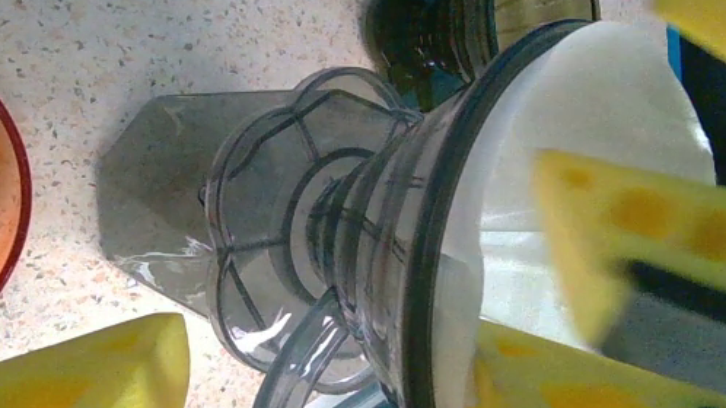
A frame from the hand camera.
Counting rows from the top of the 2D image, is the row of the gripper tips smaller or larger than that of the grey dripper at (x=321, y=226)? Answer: Larger.
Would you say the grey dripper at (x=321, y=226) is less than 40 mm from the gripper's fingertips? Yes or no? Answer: No.
